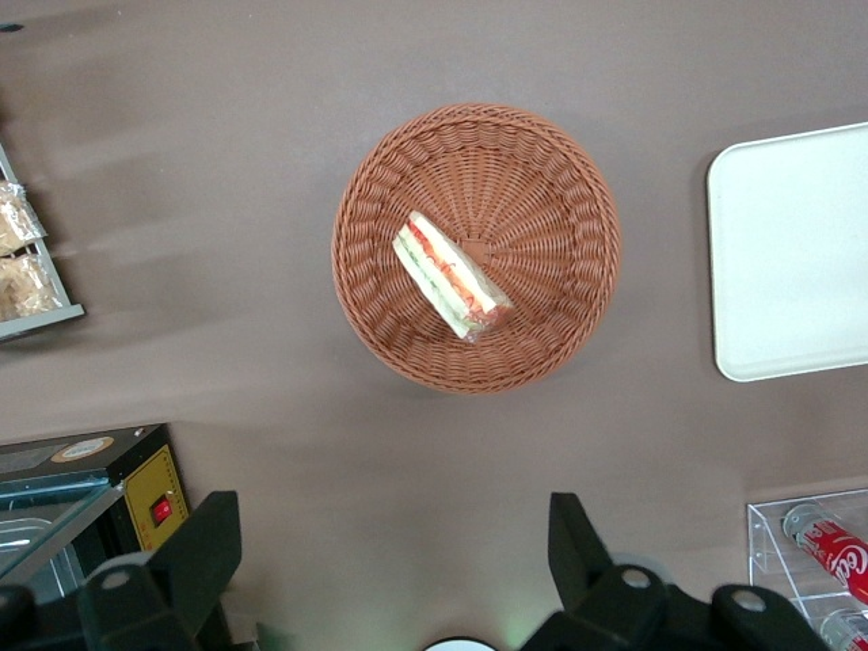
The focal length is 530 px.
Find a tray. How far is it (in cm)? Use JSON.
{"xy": [794, 258], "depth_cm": 58.0}
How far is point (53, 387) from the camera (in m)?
0.636
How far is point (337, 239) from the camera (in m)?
0.533
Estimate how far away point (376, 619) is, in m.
0.703
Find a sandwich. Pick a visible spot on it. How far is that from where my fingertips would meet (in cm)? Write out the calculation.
Where the fingertips would meet: pixel (398, 501), depth: about 16.3 cm
Sandwich: pixel (450, 275), depth: about 49.3 cm
Forward = object depth - fingertip depth = 49.3 - 16.3 = 33.0 cm
Right of the fingertips: about 2.5 cm
Down from the fingertips: about -10.5 cm
Straight-line distance = sqrt(forward^2 + right^2 + down^2) = sqrt(33.0^2 + 2.5^2 + (-10.5)^2) = 34.7 cm
